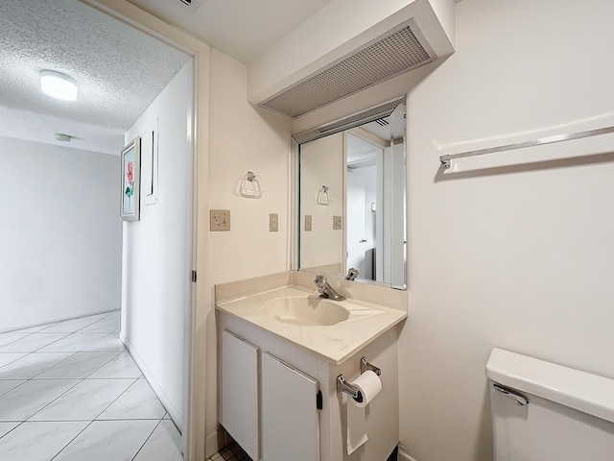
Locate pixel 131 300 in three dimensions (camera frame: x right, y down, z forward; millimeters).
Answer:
(-1707, 678, 2402)

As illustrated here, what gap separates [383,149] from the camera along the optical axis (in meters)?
1.36

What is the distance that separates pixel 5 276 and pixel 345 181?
13.4ft

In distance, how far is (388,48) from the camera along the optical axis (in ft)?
3.41

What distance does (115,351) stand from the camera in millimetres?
2477

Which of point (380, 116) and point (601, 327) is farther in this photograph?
point (380, 116)

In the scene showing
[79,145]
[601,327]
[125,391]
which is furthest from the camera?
[79,145]

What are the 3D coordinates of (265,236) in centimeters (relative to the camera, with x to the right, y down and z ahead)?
(-27, 4, 160)

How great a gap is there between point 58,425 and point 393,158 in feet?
8.45

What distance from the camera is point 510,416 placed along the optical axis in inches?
31.2

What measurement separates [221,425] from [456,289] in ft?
4.67

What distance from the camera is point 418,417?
1.17m

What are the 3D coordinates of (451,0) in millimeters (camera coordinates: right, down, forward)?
(589, -937, 1005)

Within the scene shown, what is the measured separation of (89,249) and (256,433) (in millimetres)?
3724

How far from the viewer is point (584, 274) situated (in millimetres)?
814

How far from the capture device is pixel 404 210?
48.0 inches

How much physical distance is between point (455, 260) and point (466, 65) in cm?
82

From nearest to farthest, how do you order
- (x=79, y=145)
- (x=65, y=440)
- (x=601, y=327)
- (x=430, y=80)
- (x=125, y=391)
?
(x=601, y=327)
(x=430, y=80)
(x=65, y=440)
(x=125, y=391)
(x=79, y=145)

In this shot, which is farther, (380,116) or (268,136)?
(268,136)

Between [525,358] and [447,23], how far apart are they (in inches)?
50.9

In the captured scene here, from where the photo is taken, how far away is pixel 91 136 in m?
2.79

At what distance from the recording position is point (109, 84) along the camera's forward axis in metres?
1.70
